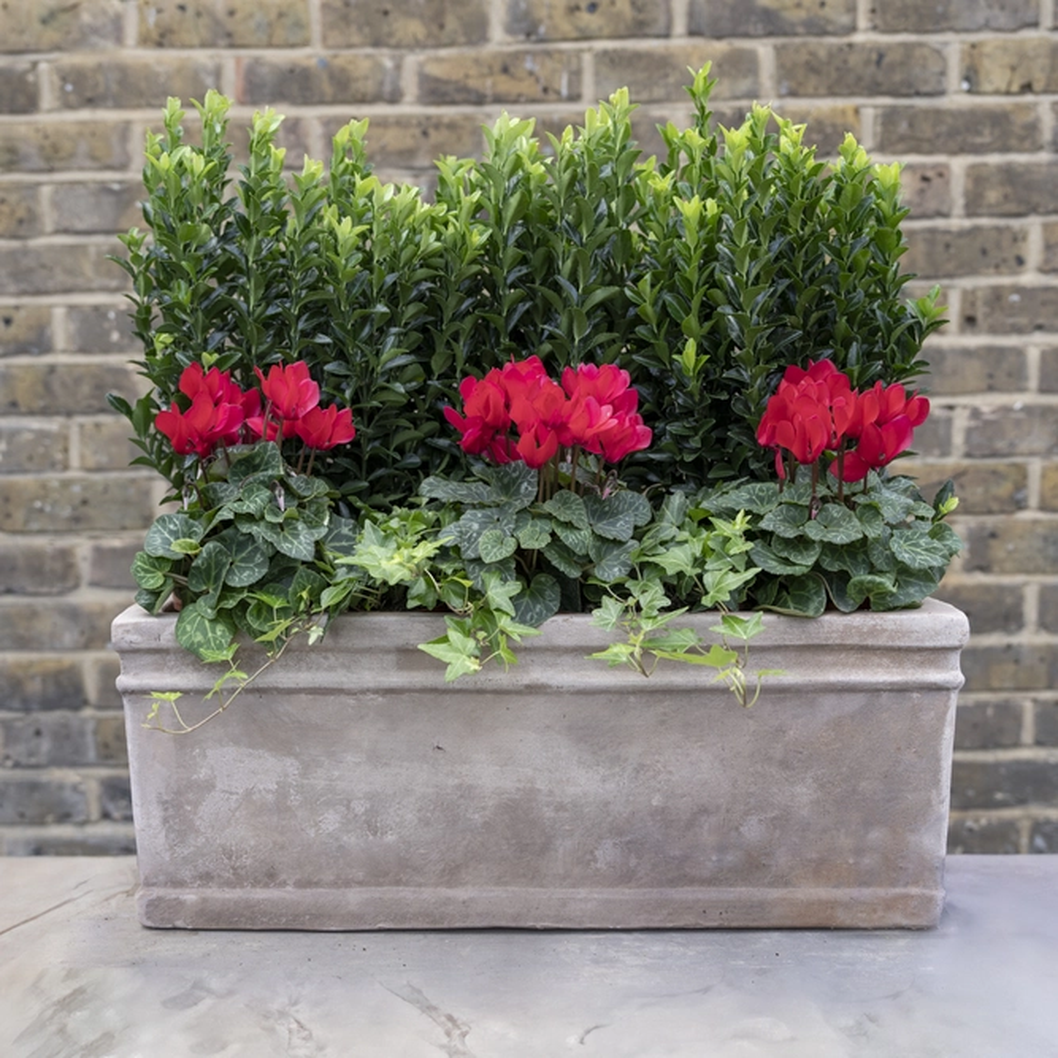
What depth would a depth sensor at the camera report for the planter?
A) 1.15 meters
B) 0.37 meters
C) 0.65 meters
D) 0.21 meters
A) 1.15 meters
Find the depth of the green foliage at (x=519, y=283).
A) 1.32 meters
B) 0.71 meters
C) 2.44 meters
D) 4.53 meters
A) 1.32 meters
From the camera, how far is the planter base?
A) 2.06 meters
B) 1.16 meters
B) 1.16 meters
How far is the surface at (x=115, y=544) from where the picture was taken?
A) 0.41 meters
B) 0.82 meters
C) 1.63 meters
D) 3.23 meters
C) 1.63 meters
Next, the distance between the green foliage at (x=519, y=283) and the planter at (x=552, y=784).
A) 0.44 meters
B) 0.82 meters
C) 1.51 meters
A) 0.44 meters
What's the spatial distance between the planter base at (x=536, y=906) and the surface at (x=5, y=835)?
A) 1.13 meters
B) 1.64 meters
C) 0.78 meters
C) 0.78 meters
